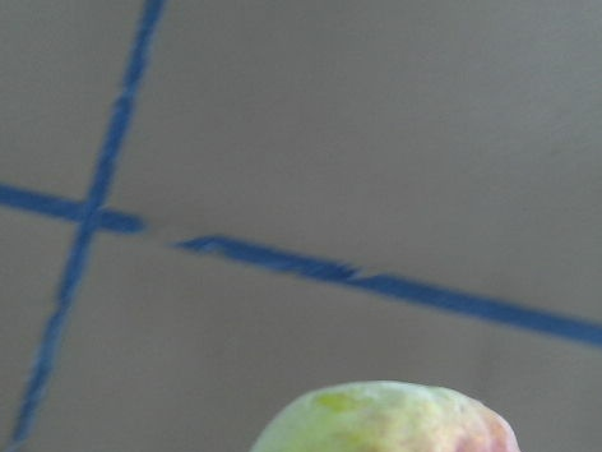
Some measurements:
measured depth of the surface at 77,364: 271 millimeters
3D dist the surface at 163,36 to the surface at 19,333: 156 millimeters
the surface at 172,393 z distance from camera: 264 millimeters
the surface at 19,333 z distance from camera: 276 millimeters
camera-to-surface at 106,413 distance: 265 millimeters
